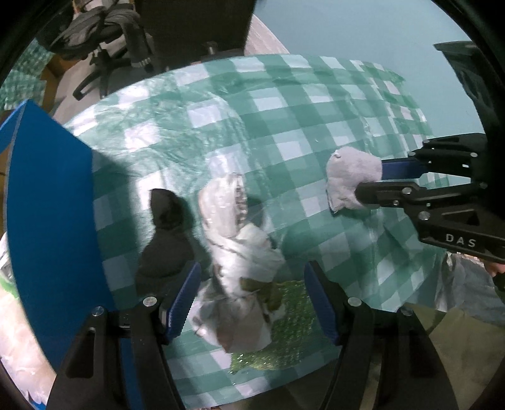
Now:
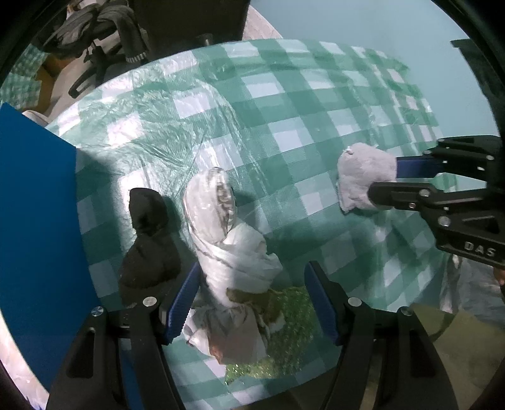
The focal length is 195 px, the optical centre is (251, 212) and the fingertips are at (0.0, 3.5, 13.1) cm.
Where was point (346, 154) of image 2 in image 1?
[334, 158]
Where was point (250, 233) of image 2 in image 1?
[257, 231]
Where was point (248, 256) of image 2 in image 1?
[258, 249]
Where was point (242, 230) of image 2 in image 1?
[251, 228]
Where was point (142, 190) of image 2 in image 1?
[161, 190]
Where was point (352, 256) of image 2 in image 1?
[347, 255]
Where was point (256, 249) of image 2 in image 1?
[264, 244]
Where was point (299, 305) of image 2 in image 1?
[298, 297]
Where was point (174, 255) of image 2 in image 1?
[190, 250]
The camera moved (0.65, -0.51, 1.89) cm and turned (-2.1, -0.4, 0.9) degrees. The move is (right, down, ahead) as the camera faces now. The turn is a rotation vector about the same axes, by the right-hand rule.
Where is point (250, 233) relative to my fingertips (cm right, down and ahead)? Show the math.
Same point in image 1: (257, 231)
Lens distortion: small
Without the rotation = (257, 231) rotated by (2.1, 0.4, -0.9) degrees = (259, 224)
Parallax in x = 259 - 250 = 9 px, too small to triangulate
Estimated depth ≈ 11.6 cm
Right of the camera = (x - centre x) × depth / focal length = (250 - 251) × 11.6 / 195 = -0.1 cm
Down from the camera = (y - centre y) × depth / focal length = (233 - 212) × 11.6 / 195 = 1.2 cm
From the fingertips = (right, down, depth) - fingertips = (-0.1, 1.2, 11.6) - (0.0, 3.5, 13.1) = (-0.1, -2.3, -1.5) cm
Is that point where the fingertips would close? no
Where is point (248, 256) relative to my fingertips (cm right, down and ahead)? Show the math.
Same point in image 1: (258, 249)
Lens distortion: small
Without the rotation = (258, 249) rotated by (2.1, 0.4, -0.9) degrees = (260, 242)
Parallax in y = 242 - 256 = -14 px
Pixels from centre = 242 - 212 = 30 px
Depth = (focal length × move down - pixels from centre × move ahead) / parallax = (195 × (-0.51) - 30 × 1.89) / (-14) = (-99.45 - 56.7) / (-14) = -156.15 / (-14) = 11.2 cm
Right of the camera = (x - centre x) × depth / focal length = (248 - 251) × 11.2 / 195 = -0.2 cm
Down from the camera = (y - centre y) × depth / focal length = (256 - 212) × 11.2 / 195 = 2.5 cm
From the fingertips = (right, down, depth) - fingertips = (-0.2, 2.5, 11.2) - (0.0, 3.5, 13.1) = (-0.2, -1.0, -1.9) cm
Is that point where the fingertips would close? maybe
